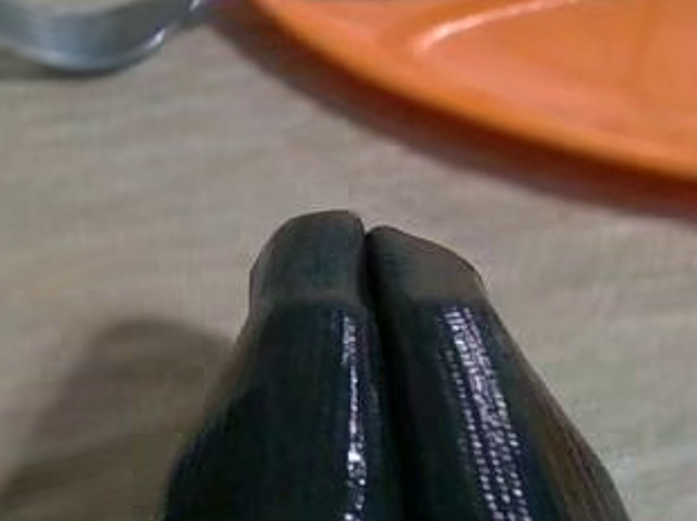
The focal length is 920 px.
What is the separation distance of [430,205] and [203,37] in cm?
7.8

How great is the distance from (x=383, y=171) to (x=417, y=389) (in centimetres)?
10.3

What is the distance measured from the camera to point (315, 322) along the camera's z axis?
0.07 meters

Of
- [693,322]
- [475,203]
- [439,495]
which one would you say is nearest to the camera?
[439,495]

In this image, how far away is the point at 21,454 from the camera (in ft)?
0.39

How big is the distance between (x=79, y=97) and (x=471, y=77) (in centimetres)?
8.1

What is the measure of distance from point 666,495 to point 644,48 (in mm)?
118

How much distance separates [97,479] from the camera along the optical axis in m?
0.12

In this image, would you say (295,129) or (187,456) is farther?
(295,129)

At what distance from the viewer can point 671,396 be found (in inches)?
5.12

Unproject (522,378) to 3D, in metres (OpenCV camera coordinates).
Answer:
(0.013, 0.009, 0.072)

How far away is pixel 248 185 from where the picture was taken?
16.4 cm

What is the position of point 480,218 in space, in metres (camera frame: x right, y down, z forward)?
(0.022, -0.007, 0.158)

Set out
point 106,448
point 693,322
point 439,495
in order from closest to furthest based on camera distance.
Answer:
point 439,495
point 106,448
point 693,322

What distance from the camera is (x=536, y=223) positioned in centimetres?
15.8

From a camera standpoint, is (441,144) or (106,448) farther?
(441,144)

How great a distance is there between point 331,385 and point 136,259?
8.8cm

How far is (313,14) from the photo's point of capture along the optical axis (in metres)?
0.20

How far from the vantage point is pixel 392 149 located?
0.572 ft

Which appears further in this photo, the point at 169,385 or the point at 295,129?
the point at 295,129

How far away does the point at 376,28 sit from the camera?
0.20 meters

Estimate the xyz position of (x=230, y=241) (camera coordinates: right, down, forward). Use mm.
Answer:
(-20, -3, 152)

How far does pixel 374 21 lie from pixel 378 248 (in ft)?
0.41
